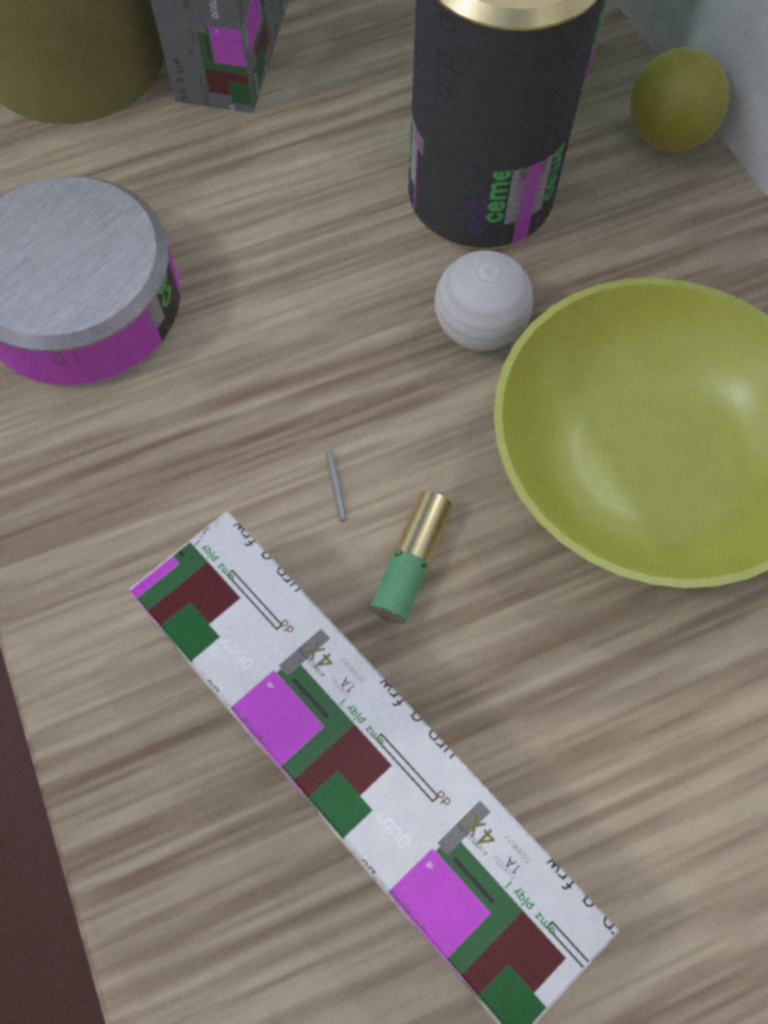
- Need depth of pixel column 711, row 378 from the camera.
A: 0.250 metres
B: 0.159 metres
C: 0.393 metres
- C
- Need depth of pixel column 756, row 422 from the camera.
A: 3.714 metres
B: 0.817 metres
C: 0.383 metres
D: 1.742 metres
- C
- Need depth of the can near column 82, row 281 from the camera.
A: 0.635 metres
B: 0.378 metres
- B
